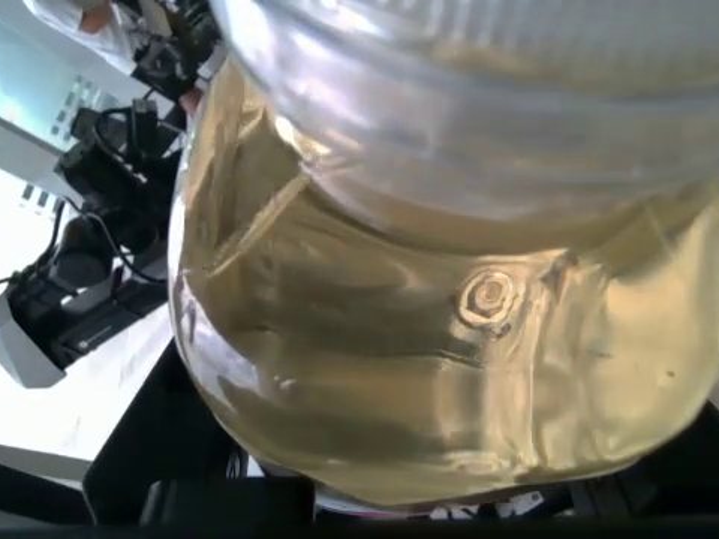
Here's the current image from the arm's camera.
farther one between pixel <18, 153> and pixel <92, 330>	pixel <18, 153>
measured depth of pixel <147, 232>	0.516 metres
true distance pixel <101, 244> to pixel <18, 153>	1.979 metres
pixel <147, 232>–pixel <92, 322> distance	0.155 metres
